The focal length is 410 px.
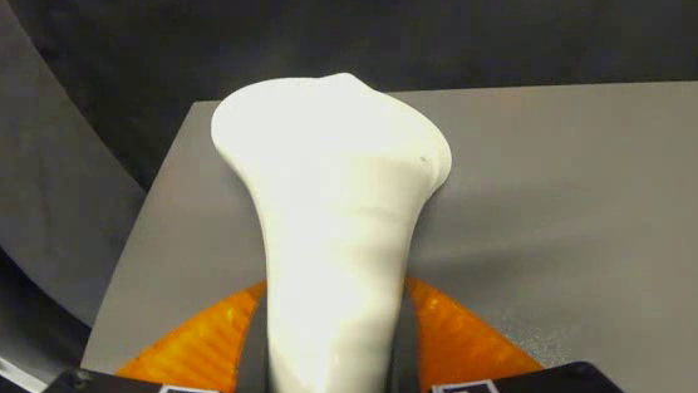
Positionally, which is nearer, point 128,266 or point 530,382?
point 530,382

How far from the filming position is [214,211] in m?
0.20

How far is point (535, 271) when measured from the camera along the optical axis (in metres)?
0.17

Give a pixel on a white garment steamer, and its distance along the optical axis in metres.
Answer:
(334,231), 0.123 metres

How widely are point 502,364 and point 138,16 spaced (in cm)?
86.2

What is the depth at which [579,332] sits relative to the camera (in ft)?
0.47

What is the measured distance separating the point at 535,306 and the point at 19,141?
0.22 meters

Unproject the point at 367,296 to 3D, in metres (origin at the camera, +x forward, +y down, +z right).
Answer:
(0.117, 0.034, 0.005)

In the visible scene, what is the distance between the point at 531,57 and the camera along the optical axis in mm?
770

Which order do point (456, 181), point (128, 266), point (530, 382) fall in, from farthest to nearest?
point (456, 181), point (128, 266), point (530, 382)

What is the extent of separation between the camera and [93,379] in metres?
0.07

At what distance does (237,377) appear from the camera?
3.65 inches

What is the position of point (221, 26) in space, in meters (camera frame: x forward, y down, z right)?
(0.701, -0.368, -0.248)

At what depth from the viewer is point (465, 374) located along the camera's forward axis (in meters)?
0.09

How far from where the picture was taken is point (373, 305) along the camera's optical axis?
0.380 ft

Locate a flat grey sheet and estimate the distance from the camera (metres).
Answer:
(620, 219), 0.180 metres

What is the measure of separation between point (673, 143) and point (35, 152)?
0.35m

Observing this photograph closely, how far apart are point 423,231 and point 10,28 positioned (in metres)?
0.20

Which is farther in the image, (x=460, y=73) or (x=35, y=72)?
(x=460, y=73)
